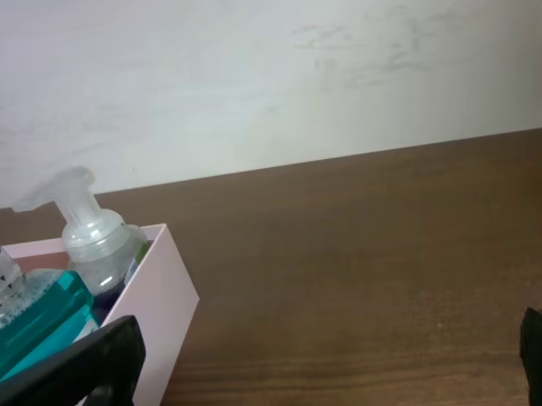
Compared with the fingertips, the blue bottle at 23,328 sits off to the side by 14.8 cm to the left.
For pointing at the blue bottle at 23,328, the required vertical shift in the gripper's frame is down.
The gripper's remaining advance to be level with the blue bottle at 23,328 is 6.6 cm.
